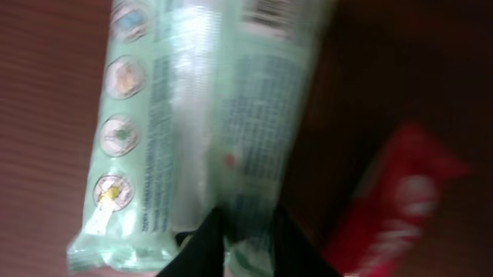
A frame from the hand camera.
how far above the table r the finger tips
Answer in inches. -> around 0.7 in
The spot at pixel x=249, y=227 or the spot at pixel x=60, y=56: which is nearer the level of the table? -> the spot at pixel x=60, y=56
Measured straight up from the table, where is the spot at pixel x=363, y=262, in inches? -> around 0.8 in
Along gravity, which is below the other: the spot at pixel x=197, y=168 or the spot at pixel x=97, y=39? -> the spot at pixel x=97, y=39
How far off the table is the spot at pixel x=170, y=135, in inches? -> around 0.8 in
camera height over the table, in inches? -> around 4.4 in
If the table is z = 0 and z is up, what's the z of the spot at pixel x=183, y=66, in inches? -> around 0.7 in
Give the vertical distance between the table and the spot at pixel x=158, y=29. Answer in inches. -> around 0.7 in
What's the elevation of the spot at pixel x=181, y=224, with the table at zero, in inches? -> around 0.9 in
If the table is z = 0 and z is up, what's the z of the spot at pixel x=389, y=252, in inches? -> around 0.8 in
